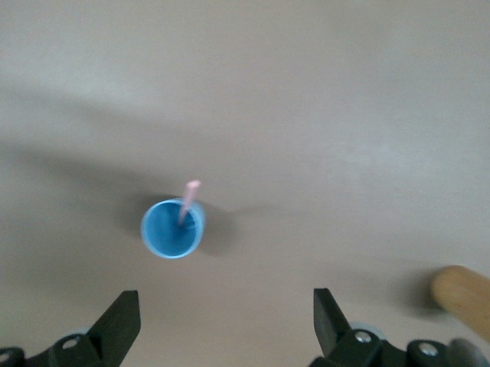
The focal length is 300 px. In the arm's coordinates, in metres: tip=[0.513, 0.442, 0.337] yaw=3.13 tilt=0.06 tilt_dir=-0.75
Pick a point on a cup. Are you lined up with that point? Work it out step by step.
Cup: at (173, 229)
Where the gripper would land: (246, 205)
Offset right in the image: about -0.118 m
Offset up in the image: about -0.035 m
Image right, in the arm's axes = (cos(yaw), sin(yaw)) = (cos(3.13), sin(3.13)) = (-1.000, 0.012)
Image up, in the arm's axes = (-sin(yaw), cos(yaw)) = (-0.012, -1.000)
Move = offset right * image right + offset up * image up = -0.118 * (-1.000, 0.012) + (-0.035) * (-0.012, -1.000) = (0.118, 0.034) m
Goal = tip + move = (0.513, 0.442) + (0.118, 0.034) = (0.631, 0.476) m
Length of the move = sqrt(0.118^2 + 0.034^2) = 0.123 m
Lined up (within 0.02 m)? 0.123 >= 0.02, so no
